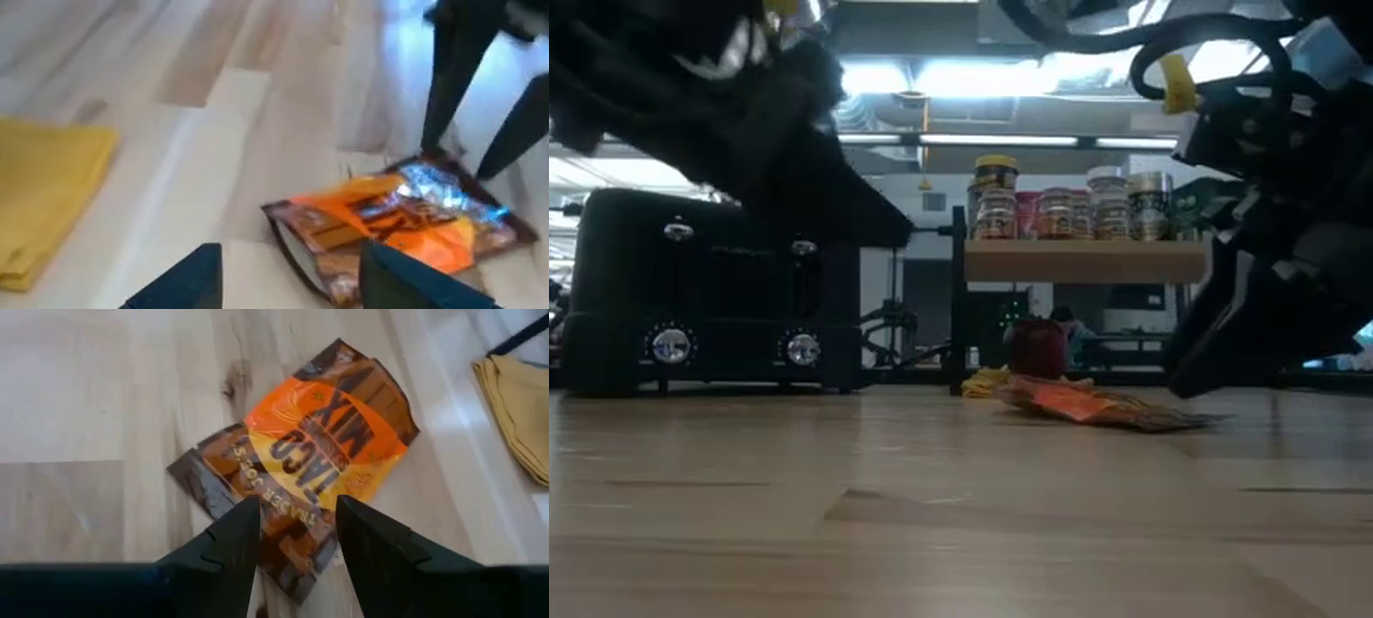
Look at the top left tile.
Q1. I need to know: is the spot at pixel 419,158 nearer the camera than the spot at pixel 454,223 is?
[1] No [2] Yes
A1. 1

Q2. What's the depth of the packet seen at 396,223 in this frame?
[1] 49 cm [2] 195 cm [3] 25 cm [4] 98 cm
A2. 3

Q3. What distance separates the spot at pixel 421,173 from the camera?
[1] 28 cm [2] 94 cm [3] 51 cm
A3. 1

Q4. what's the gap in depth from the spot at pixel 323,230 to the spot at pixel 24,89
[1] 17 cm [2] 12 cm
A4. 2

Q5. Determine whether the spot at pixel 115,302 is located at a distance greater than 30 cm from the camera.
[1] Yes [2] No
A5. 2

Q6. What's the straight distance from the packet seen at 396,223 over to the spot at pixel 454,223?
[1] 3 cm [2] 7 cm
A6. 1

